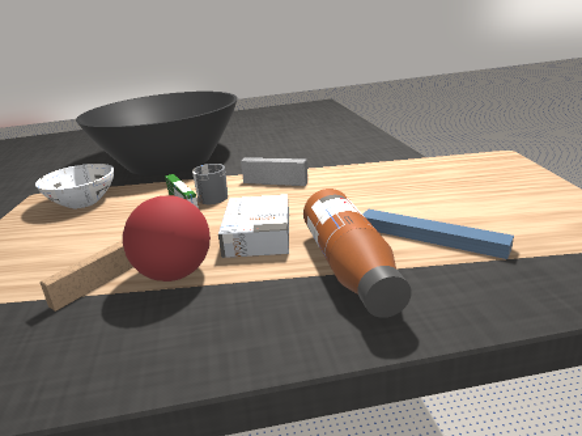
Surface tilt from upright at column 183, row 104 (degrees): 29°
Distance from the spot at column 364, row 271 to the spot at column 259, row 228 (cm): 11.4 cm
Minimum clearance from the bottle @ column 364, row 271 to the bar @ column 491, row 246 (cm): 1.0 cm
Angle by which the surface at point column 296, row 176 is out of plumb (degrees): 0°
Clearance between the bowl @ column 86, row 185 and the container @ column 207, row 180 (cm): 9.9 cm
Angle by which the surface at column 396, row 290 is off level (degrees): 90°
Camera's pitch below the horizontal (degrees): 26°
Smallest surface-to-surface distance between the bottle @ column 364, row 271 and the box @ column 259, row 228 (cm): 1.4 cm
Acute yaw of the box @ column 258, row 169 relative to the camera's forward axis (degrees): 71°
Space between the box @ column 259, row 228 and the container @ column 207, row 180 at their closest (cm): 4.7 cm
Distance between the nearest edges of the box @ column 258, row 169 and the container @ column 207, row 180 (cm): 3.3 cm
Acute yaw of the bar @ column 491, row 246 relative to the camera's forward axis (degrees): 55°
